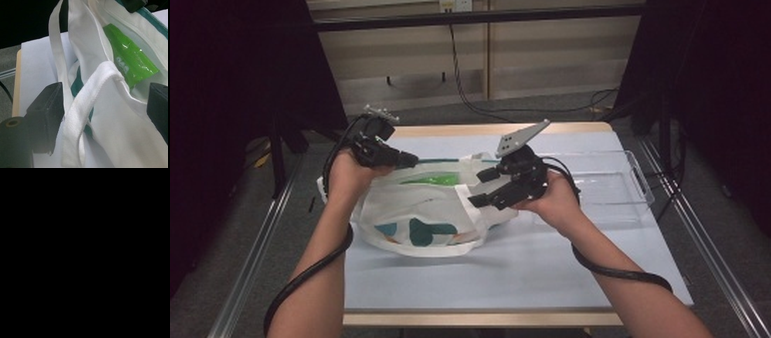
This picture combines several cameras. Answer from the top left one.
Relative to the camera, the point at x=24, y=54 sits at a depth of 17.1 inches.
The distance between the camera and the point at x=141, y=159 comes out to 8.7 inches.
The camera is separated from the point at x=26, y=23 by 47.0 inches.
